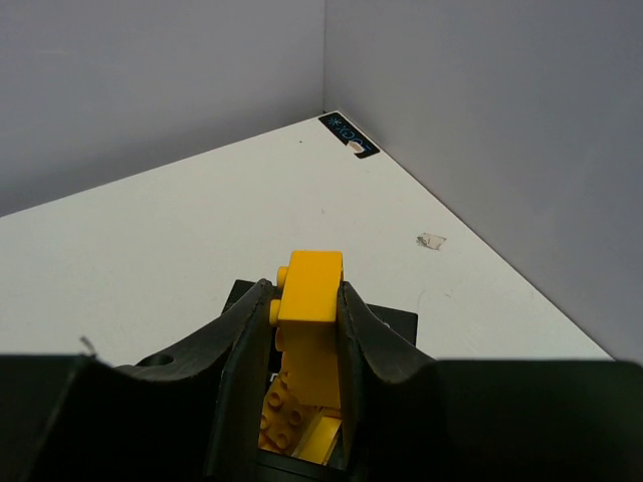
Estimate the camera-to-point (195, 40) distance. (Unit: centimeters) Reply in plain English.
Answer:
Relative to the camera, point (195, 40) sits at a depth of 46.0 centimeters.
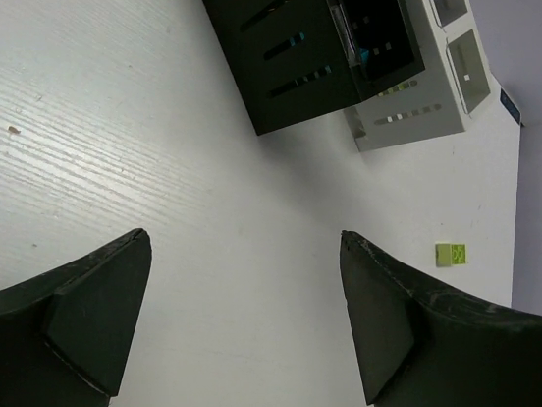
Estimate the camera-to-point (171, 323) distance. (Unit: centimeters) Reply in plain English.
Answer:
Relative to the camera, point (171, 323) sits at a depth of 31.6 centimeters.
